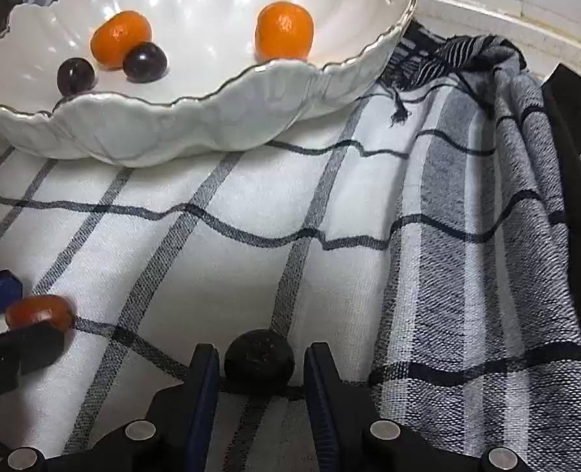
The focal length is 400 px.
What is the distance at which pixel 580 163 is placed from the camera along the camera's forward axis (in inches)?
5.20

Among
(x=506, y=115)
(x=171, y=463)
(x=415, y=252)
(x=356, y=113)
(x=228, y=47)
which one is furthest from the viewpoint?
(x=228, y=47)

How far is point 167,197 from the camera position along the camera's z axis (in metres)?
0.182

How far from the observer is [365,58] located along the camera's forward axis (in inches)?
5.92

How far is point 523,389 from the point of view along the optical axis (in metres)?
0.099

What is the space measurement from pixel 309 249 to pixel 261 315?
0.032m

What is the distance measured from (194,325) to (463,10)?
0.328m

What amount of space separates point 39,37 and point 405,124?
270mm

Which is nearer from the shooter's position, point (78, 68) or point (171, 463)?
point (171, 463)

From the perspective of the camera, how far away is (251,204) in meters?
0.177

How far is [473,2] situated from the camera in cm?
28.6

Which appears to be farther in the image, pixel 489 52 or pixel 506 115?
pixel 489 52

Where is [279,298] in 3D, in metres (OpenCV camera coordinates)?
(-0.004, 0.023, 0.145)

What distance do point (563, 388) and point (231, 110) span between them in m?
0.139

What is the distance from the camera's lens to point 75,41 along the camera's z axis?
0.843 ft

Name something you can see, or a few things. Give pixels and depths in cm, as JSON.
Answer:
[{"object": "dark round fruit", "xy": [259, 354], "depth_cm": 12.2}]

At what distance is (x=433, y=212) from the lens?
159 mm

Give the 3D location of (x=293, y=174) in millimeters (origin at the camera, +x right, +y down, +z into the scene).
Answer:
(2, -29, 189)
